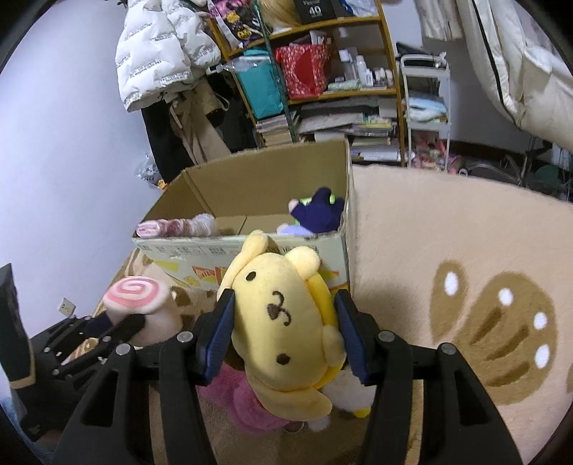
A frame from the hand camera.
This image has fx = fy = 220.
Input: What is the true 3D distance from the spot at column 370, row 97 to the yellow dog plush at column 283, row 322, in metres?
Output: about 1.000 meters
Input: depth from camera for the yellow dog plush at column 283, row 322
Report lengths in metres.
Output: about 0.099 meters
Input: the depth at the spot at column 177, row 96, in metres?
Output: about 0.765 meters
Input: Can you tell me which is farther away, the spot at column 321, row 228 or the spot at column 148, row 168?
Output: the spot at column 148, row 168
